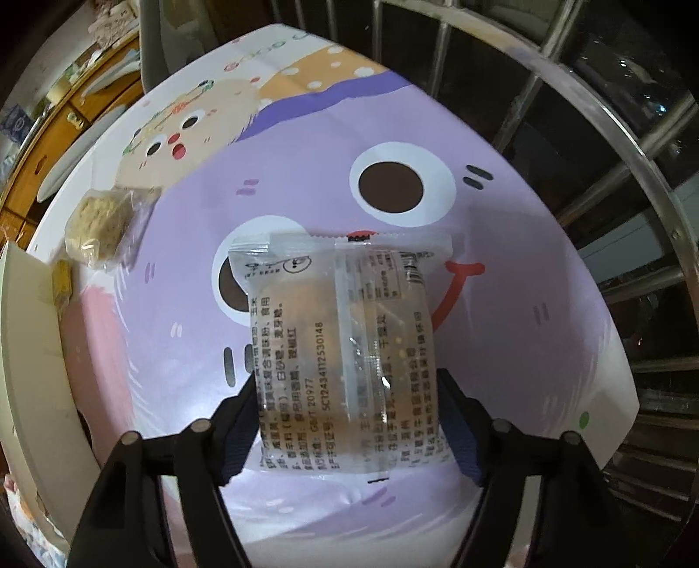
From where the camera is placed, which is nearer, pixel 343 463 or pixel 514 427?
pixel 514 427

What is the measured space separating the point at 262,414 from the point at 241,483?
0.08m

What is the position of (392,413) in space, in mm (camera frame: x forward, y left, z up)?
(88, -15, -40)

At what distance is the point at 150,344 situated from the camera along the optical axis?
5.57 inches

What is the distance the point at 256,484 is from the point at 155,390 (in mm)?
90

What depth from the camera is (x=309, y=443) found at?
8.6cm

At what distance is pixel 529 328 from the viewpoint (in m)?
0.13

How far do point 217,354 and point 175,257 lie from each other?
74 mm

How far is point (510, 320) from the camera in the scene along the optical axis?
0.13 metres

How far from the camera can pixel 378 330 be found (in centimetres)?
9.2

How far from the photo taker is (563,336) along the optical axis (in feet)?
0.43

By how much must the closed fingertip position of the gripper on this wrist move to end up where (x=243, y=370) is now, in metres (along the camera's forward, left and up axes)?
(0.007, 0.061, -0.002)

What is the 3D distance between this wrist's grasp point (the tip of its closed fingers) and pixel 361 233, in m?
0.08

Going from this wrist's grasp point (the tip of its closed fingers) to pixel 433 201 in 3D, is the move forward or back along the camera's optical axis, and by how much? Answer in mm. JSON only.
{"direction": "forward", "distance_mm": 19}

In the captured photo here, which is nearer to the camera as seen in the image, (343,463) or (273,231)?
(343,463)

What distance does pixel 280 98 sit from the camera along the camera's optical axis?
174 millimetres

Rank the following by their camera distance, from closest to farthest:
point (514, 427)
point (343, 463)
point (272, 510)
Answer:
1. point (514, 427)
2. point (343, 463)
3. point (272, 510)

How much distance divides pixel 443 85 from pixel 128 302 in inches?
15.92

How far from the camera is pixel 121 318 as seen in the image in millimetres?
146

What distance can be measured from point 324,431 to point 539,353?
130mm

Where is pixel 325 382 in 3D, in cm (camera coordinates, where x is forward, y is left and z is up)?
(8.9, 0.9, -2.8)

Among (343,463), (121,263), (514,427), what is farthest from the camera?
(121,263)

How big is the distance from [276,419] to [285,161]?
15.5cm

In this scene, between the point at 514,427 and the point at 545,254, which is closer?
the point at 514,427

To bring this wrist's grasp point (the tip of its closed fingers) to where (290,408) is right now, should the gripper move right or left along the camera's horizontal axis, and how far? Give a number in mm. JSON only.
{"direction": "left", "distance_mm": 23}

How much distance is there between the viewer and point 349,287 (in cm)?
9.6

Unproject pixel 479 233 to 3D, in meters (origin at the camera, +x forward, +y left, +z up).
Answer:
(0.144, -0.077, 0.040)
